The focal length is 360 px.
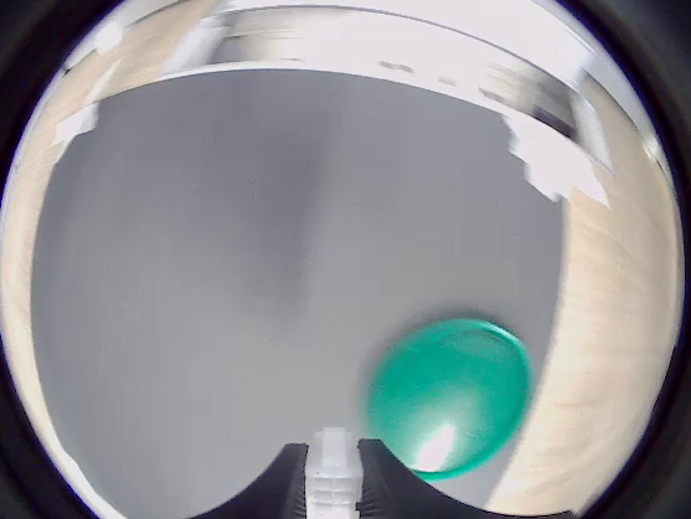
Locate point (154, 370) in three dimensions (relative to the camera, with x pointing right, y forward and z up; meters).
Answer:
(-0.097, 0.142, -0.056)

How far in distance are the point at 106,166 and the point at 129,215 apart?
0.050 meters

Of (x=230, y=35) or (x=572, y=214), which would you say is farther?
(x=230, y=35)

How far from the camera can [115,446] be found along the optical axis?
0.134 m

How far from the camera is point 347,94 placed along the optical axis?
0.520ft

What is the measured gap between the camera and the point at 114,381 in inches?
5.53

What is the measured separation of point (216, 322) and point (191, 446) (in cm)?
7.4

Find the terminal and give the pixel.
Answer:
[331,497]

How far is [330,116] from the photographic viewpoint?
0.515 ft

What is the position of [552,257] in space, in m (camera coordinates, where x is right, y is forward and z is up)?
(0.108, 0.151, 0.002)

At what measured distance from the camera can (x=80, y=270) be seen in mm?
147

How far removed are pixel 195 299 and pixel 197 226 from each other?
3.4cm

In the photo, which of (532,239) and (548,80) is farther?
(548,80)

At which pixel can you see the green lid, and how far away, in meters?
(448,395), 0.141 meters

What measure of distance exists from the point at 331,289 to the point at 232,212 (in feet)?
0.185

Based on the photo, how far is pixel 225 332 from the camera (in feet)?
0.477

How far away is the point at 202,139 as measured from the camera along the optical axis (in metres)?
0.156

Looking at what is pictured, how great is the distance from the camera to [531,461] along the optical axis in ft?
0.454
